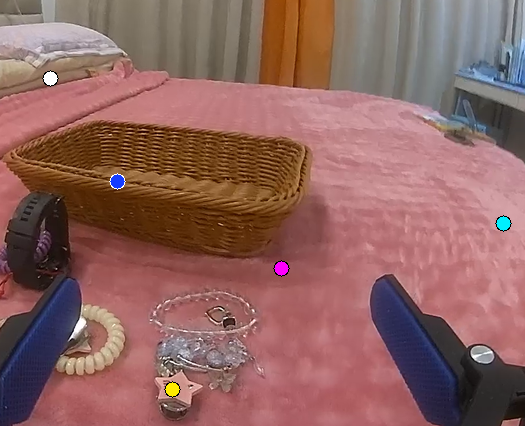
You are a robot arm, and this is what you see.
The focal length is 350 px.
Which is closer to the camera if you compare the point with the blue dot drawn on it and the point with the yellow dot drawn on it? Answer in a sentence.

Of the two, the point with the blue dot drawn on it and the point with the yellow dot drawn on it, the one nearest the camera is the point with the yellow dot drawn on it.

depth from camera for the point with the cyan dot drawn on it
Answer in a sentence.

The distance between the lens and the point with the cyan dot drawn on it is 15.0 inches.

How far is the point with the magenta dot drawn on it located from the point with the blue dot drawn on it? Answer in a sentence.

The distance separating the point with the magenta dot drawn on it and the point with the blue dot drawn on it is roughly 5.6 inches.

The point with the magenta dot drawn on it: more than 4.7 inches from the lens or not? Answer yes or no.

yes

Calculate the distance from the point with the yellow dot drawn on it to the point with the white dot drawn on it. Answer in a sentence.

The real-world distance between the point with the yellow dot drawn on it and the point with the white dot drawn on it is approximately 39.1 inches.

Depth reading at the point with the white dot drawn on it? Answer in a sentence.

In camera coordinates, the point with the white dot drawn on it has a depth of 32.6 inches.

